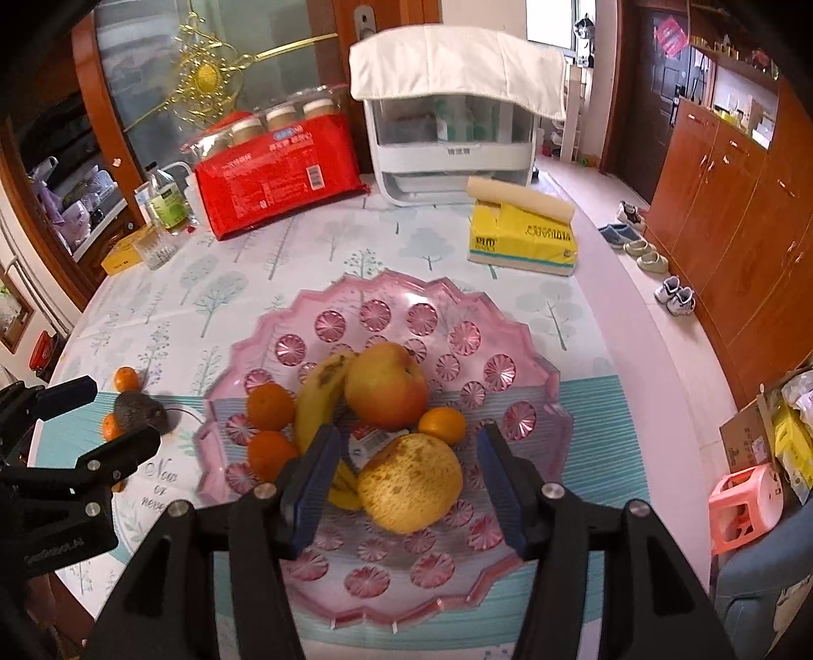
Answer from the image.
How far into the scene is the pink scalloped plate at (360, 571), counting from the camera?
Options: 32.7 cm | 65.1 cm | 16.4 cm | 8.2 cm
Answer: 16.4 cm
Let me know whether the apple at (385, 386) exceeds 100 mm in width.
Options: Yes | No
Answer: No
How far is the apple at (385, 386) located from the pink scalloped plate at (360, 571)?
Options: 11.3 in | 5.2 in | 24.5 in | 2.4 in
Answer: 5.2 in
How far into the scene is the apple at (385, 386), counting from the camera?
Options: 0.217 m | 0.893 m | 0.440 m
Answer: 0.217 m
